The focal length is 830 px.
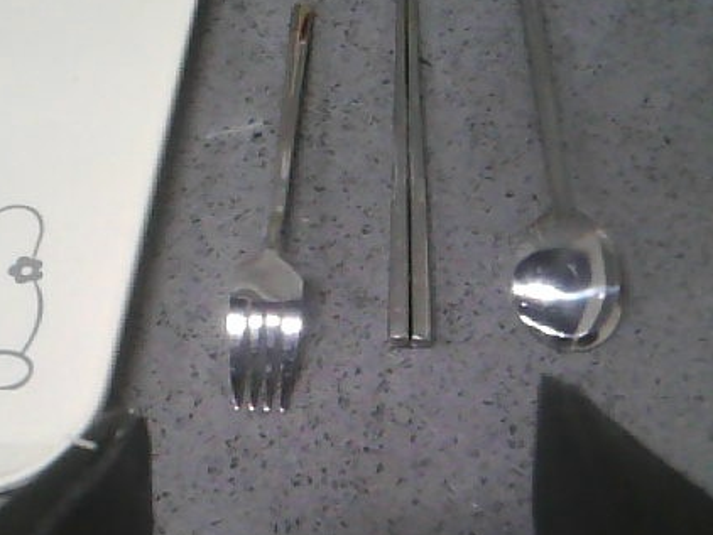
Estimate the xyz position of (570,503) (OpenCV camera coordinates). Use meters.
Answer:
(0.026, 0.029, 0.104)

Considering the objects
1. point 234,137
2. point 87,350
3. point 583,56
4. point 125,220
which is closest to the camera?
point 87,350

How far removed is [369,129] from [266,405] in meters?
0.119

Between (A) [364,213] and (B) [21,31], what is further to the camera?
(B) [21,31]

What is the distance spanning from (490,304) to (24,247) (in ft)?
0.538

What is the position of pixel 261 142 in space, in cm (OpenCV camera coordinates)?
(-3.7, -4.8, 31.9)

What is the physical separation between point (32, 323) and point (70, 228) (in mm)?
38

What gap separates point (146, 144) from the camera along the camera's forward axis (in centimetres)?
31.6

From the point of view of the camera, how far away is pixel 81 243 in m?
0.292

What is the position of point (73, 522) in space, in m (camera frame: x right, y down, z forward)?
(-0.029, 0.026, 0.087)

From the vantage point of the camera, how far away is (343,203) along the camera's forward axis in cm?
30.4

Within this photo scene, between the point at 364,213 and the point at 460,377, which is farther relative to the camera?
the point at 364,213

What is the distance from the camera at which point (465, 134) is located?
1.055ft

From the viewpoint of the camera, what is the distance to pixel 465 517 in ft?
0.808

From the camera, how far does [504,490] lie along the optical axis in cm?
25.0

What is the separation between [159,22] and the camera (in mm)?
350

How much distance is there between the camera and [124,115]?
32.3cm

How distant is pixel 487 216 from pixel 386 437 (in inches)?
3.59

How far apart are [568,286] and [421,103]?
0.311ft

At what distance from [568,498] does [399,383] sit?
163mm

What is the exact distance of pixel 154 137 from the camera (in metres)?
0.317

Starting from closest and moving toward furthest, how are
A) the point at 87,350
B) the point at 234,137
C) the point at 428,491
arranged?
the point at 428,491
the point at 87,350
the point at 234,137

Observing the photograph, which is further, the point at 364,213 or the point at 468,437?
the point at 364,213
